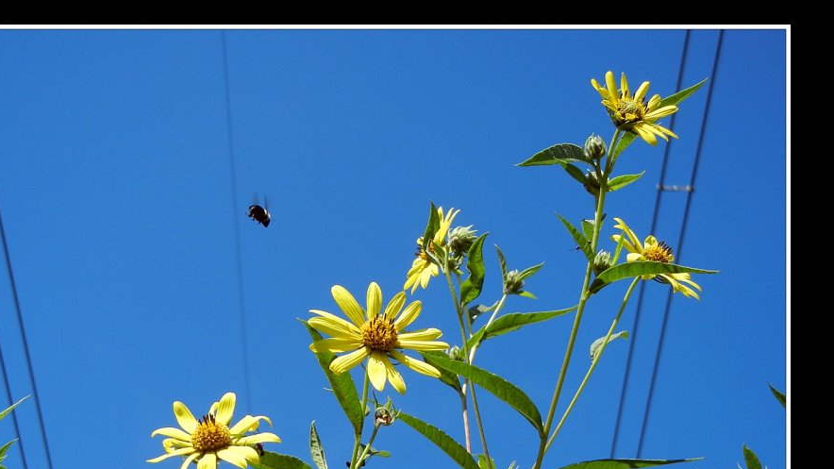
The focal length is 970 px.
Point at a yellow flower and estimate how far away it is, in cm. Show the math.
Location: (375, 337)
Opposite edges: (310, 310), (444, 349)
Apparent span = √((444 - 310)² + (349 - 310)²) = 140 px
Real span ≈ 7.8 cm
Distance from the camera = focal length · real span / apparent span = 970 · 7.8 / 140 = 54.0 cm
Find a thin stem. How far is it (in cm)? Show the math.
Location: (594, 360)
Opposite edges: (548, 446), (639, 276)
Apparent span = √((639 - 548)² + (446 - 276)²) = 193 px
Real span ≈ 11.2 cm
Distance from the camera = focal length · real span / apparent span = 970 · 11.2 / 193 = 56.3 cm
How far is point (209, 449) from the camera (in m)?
0.510
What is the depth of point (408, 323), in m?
0.551
